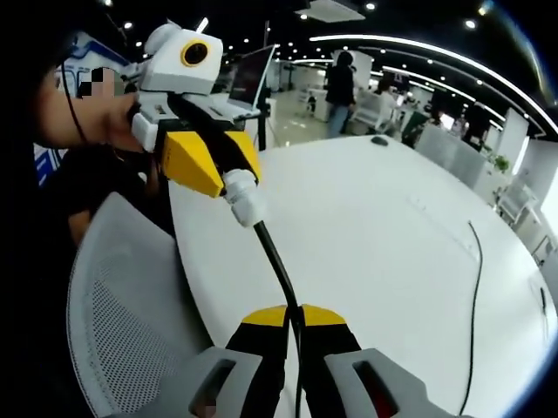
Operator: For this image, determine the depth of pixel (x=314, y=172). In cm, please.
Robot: 53.2 cm
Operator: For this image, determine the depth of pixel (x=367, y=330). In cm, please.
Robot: 21.4 cm
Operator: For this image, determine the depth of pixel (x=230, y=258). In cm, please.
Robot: 30.2 cm
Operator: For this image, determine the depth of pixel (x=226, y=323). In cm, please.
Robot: 21.7 cm
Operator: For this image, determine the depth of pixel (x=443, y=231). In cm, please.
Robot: 37.4 cm
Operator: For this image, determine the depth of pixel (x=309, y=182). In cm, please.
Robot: 49.1 cm
